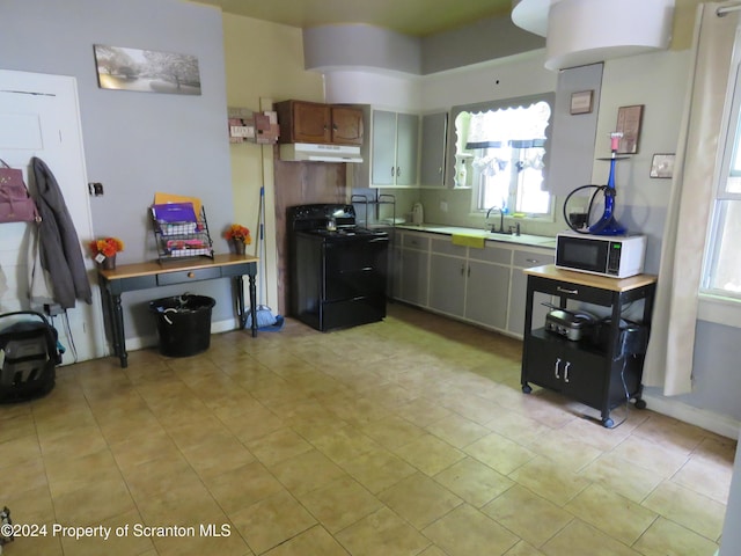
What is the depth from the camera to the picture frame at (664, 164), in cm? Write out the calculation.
Opposite edges: (662, 153), (662, 179)
Actual size across the line of sight: about 15.8 cm
Size in pixels = 179 - 153 = 26 px
Focal length: about 470 px
Depth = focal length * actual size / size in pixels = 470 * 15.8 / 26 = 285.6 cm
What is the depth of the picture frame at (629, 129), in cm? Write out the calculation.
Opposite edges: (631, 105), (625, 154)
Actual size across the line of sight: about 31.7 cm
Size in pixels = sqrt((631 - 625)^2 + (154 - 105)^2) = 49 px
Depth = focal length * actual size / size in pixels = 470 * 31.7 / 49 = 304.1 cm
